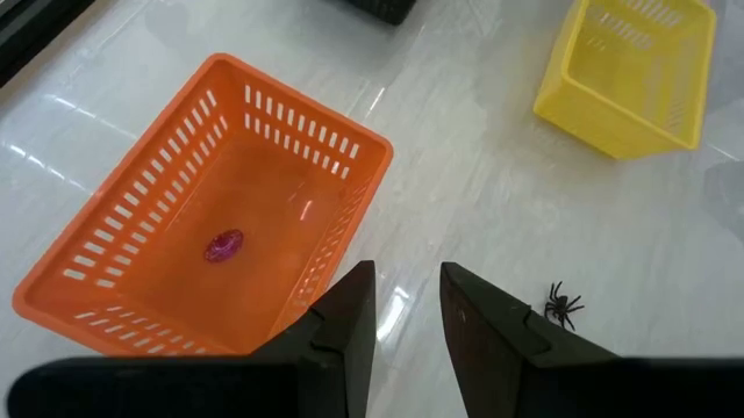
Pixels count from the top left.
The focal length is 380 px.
- left or right for the orange basket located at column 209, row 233
- left
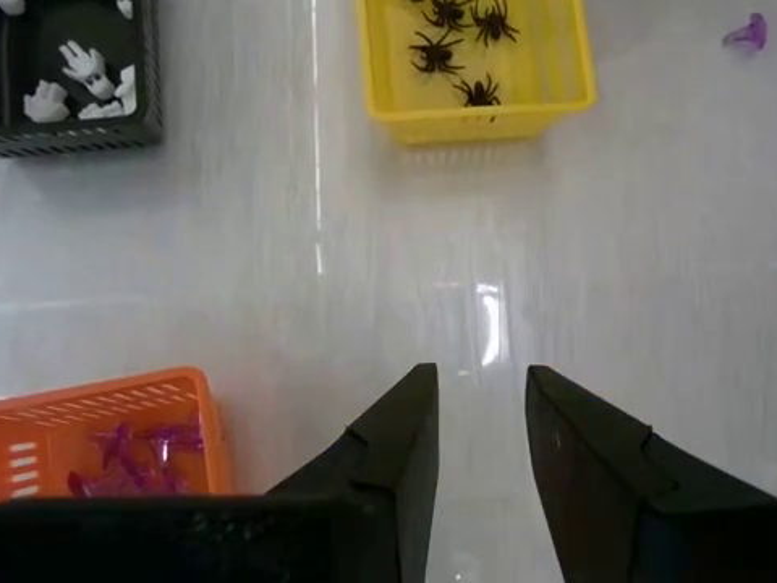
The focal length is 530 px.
- left or right for the black basket located at column 76, row 144
- left
